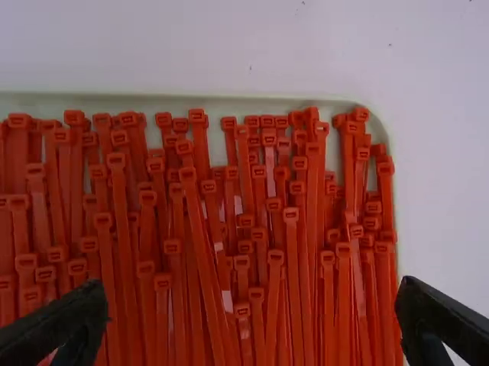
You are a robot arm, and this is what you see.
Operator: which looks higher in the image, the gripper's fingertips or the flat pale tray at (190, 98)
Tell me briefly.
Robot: The flat pale tray at (190, 98) is higher in the image.
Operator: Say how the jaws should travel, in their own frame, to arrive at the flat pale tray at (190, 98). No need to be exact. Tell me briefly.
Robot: 0.04 metres to the left, 0.04 metres up and 0.11 metres forward in the hand's frame.
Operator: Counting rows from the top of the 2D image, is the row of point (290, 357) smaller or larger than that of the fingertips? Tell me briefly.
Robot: The row number is larger for point (290, 357).
